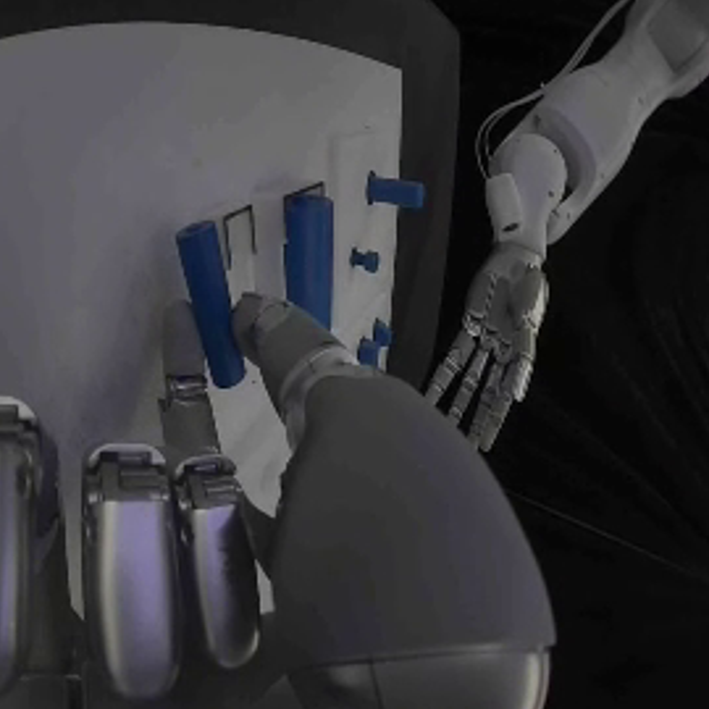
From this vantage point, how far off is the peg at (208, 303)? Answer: 124 mm
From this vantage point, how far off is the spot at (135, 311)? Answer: 118 mm
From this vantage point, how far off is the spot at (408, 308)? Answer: 497 mm
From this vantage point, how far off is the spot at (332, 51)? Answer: 213 mm
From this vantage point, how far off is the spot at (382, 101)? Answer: 296 mm
